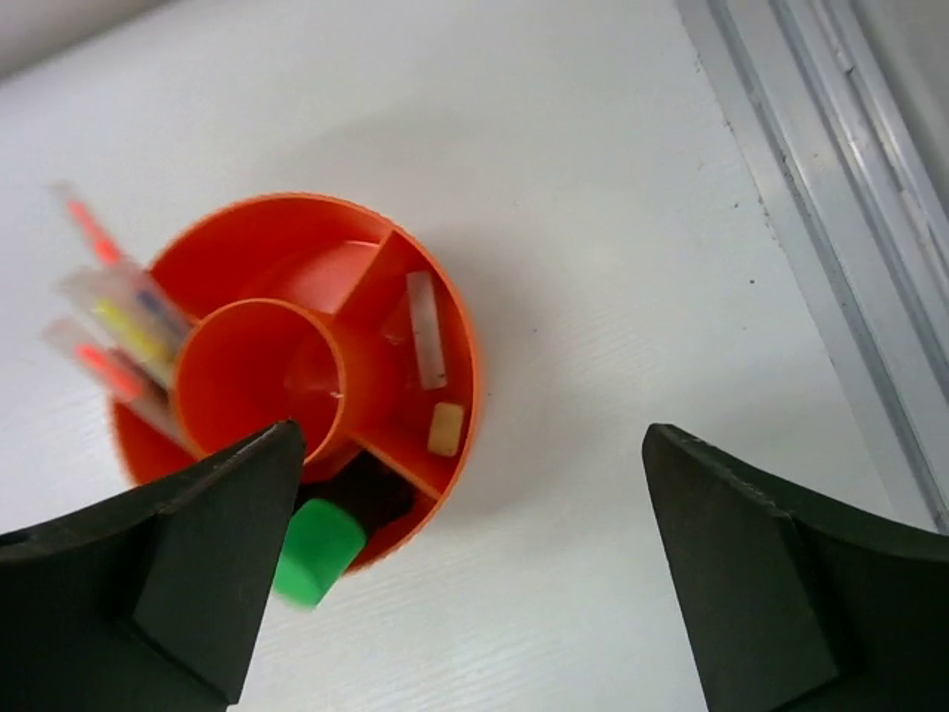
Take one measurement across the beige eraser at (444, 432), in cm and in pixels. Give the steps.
Actual size: about 2.2 cm
Edges: (441, 456), (450, 403)
Size in the image = sqrt((450 - 441)^2 + (456 - 403)^2) = 54 px
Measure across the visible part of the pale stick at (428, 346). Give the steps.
Actual size: about 5.2 cm
Edges: (417, 271), (434, 387)
Size in the image = sqrt((434 - 417)^2 + (387 - 271)^2) = 117 px
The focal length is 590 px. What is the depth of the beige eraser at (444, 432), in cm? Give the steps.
Distance from the camera = focal length * actual size / size in the image = 590 * 2.2 / 54 = 24.0 cm
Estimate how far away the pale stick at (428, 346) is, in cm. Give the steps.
Distance from the camera = focal length * actual size / size in the image = 590 * 5.2 / 117 = 26.2 cm
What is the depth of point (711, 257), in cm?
29.6
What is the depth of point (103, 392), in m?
0.327
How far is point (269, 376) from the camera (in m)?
0.241
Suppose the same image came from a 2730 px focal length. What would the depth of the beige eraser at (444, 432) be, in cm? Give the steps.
Distance from the camera = focal length * actual size / size in the image = 2730 * 2.2 / 54 = 111.2 cm
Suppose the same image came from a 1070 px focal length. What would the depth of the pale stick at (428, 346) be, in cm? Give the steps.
Distance from the camera = focal length * actual size / size in the image = 1070 * 5.2 / 117 = 47.6 cm
